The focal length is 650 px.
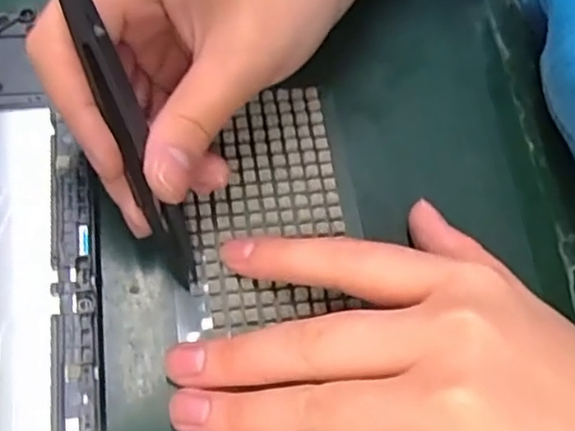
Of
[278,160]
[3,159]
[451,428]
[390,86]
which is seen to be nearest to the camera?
[451,428]

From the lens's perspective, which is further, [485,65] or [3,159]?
[485,65]

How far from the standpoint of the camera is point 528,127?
27.3 cm

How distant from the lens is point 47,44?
18.1 cm

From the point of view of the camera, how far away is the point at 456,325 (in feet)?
0.57

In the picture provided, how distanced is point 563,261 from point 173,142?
15.2cm

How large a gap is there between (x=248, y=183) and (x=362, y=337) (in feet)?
0.27

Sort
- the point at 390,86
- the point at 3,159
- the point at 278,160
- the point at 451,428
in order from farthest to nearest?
the point at 390,86
the point at 278,160
the point at 3,159
the point at 451,428

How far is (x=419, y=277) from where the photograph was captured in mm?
194

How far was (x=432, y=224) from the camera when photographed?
0.23 meters

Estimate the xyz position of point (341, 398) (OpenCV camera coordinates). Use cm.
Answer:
(1.5, 5.1, 18.2)

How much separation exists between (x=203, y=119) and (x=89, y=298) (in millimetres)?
68

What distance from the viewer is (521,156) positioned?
267mm

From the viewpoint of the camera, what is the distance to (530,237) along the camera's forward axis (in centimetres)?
25.2

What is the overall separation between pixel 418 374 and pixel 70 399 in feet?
0.33

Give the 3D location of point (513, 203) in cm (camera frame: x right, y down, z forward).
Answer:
(8.7, -0.5, 25.7)

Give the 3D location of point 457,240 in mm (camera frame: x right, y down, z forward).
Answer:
(58, 9, 228)

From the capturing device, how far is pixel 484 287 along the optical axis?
0.18 metres

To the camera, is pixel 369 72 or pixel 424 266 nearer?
pixel 424 266

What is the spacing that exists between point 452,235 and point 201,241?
0.09 meters

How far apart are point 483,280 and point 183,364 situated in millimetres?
94

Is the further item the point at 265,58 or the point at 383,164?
the point at 383,164

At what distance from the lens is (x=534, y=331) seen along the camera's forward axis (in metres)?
0.18
